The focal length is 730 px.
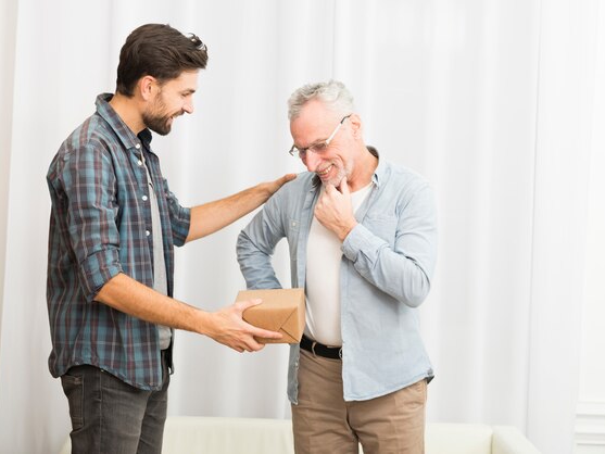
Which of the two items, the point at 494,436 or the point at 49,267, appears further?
the point at 494,436

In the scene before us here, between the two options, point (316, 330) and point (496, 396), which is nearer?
point (316, 330)

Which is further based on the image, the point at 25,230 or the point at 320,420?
the point at 25,230

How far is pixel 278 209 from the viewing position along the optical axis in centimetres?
202

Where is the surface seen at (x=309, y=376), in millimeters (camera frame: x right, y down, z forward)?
(17, 389, 1903)

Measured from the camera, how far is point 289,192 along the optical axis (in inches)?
79.0

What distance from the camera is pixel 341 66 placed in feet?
8.38

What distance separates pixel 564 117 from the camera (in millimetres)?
2566

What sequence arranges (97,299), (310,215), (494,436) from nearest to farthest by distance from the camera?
(97,299) → (310,215) → (494,436)

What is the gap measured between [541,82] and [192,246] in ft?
4.49

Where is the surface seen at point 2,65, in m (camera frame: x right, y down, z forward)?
(-1.08, -0.58, 2.63)

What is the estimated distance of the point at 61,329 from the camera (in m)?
1.68

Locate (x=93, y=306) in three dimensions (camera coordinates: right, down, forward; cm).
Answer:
(-48, 18, 168)

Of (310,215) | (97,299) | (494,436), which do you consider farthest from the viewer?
(494,436)

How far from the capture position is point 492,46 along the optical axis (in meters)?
2.61

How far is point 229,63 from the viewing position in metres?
2.62

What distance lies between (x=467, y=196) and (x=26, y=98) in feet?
5.25

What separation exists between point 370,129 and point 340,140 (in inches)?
31.9

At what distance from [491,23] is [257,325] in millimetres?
1531

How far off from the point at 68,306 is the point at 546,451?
1.83 meters

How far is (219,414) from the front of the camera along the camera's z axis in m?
2.70

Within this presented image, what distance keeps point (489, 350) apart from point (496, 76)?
1.00 metres

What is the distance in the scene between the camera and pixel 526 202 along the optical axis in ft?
8.64
